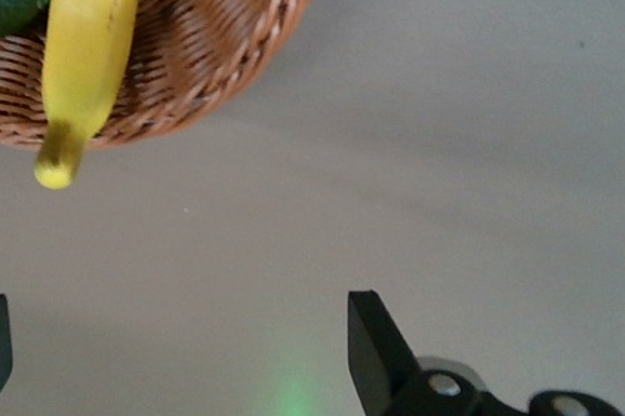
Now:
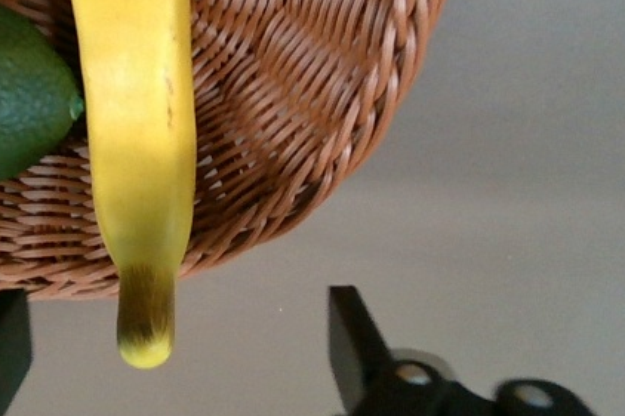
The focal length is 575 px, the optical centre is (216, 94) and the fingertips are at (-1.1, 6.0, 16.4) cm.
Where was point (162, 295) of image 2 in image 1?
[74, 143]
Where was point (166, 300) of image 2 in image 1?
[76, 148]
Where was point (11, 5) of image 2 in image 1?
out of view
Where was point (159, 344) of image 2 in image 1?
[62, 172]
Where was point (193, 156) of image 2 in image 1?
[124, 56]
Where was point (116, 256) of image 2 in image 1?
[49, 113]
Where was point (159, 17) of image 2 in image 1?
out of view
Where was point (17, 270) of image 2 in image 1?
out of view
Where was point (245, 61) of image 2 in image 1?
out of view
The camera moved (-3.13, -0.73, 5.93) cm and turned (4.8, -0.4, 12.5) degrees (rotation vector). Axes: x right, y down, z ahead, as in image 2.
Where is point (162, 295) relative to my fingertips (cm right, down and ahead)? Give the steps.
In image 1: (74, 143)
Lens distortion: small
Corrected for the turn = (74, 143) rotated by (-4.8, 0.4, -12.5) degrees = (96, 221)
Parallax in y = 221 − 295 = -74 px
Pixels from centre = 221 − 94 = 127 px
Depth = (focal length × move down − pixels from centre × move ahead) / parallax = (575 × (-0.73) − 127 × 5.93) / (-74) = (-419.75 − 753.11) / (-74) = -1172.86 / (-74) = 15.8 cm
Right of the camera = (x − centre x) × depth / focal length = (162 − 216) × 15.8 / 575 = -1.5 cm
Down from the camera = (y − centre y) × depth / focal length = (295 − 94) × 15.8 / 575 = 5.5 cm
From the fingertips = (right, down, depth) − fingertips = (-1.5, 5.5, 15.8) − (-1.1, 6.0, 16.4) = (-0.4, -0.5, -0.6) cm
Is that point where the fingertips would close? yes
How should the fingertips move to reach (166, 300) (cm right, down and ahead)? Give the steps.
In image 1: (76, 148)
Lens distortion: small
Corrected for the turn = (76, 148) rotated by (-4.8, 0.4, -12.5) degrees = (99, 226)
Parallax in y = 226 − 300 = -74 px
Pixels from centre = 226 − 94 = 132 px
Depth = (focal length × move down − pixels from centre × move ahead) / parallax = (575 × (-0.73) − 132 × 5.93) / (-74) = (-419.75 − 782.76) / (-74) = -1202.51 / (-74) = 16.3 cm
Right of the camera = (x − centre x) × depth / focal length = (166 − 216) × 16.3 / 575 = -1.4 cm
Down from the camera = (y − centre y) × depth / focal length = (300 − 94) × 16.3 / 575 = 5.8 cm
From the fingertips = (right, down, depth) − fingertips = (-1.4, 5.8, 16.3) − (-1.1, 6.0, 16.4) = (-0.3, -0.2, -0.1) cm
Is that point where the fingertips would close? yes
